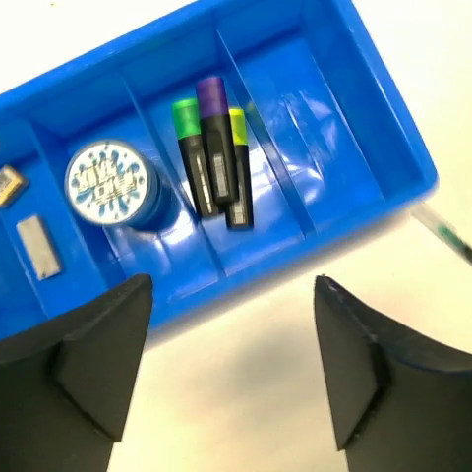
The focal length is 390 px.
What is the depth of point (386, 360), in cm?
7.1
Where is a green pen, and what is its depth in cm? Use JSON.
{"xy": [422, 213], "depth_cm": 35.5}
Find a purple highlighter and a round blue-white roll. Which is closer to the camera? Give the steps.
Purple highlighter: pixel (209, 88), depth ≈ 32.1 cm
Round blue-white roll: pixel (113, 187), depth ≈ 28.0 cm
Comparison: 28.0 < 32.1
Answer: round blue-white roll
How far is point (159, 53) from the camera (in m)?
0.294
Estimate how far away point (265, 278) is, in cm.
35.3
